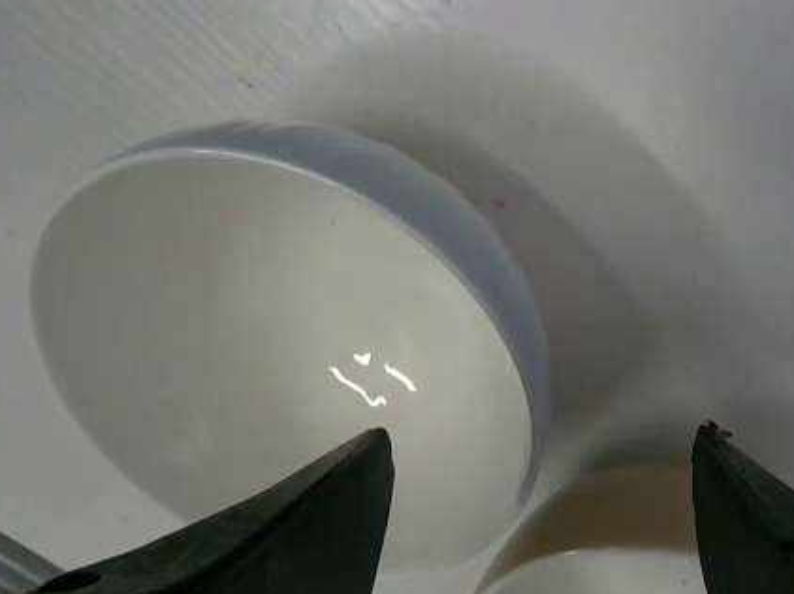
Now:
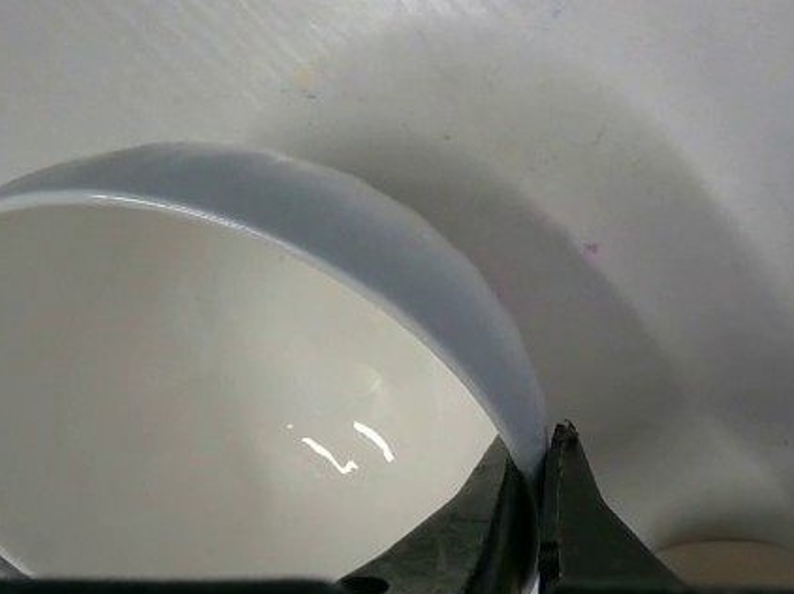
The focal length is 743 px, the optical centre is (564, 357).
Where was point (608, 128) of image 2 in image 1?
[502, 97]
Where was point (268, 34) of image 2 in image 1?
[209, 33]
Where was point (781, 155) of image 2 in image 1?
[648, 111]
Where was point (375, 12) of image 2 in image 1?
[298, 8]
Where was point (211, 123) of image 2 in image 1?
[166, 113]
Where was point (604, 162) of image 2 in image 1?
[502, 127]
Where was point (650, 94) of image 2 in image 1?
[533, 66]
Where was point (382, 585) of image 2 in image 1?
on the gripper
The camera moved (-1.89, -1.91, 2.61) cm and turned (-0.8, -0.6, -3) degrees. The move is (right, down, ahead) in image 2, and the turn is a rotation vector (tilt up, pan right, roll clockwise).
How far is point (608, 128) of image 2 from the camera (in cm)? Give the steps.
In image 1: (502, 97)
Lens distortion: small
Corrected for the turn = (502, 97) rotated by (0.8, 0.6, 3) degrees = (524, 83)
Disparity in x = 524 - 608 = -84 px
Pixels from centre = 524 - 564 = -40 px
Depth = (focal length * move right - pixels from centre * move ahead) / disparity = (743 * (-1.89) - (-40) * 2.61) / (-84) = (-1404.27 - (-104.4)) / (-84) = -1299.87 / (-84) = 15.5 cm
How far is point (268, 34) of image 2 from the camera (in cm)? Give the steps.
In image 1: (209, 33)
Lens distortion: small
Corrected for the turn = (209, 33) rotated by (0.8, 0.6, 3) degrees = (234, 4)
Disparity in x = 234 - 268 = -34 px
Pixels from centre = 234 - 564 = -330 px
Depth = (focal length * move right - pixels from centre * move ahead) / disparity = (743 * (-1.89) - (-330) * 2.61) / (-34) = (-1404.27 - (-861.3)) / (-34) = -542.97 / (-34) = 16.0 cm
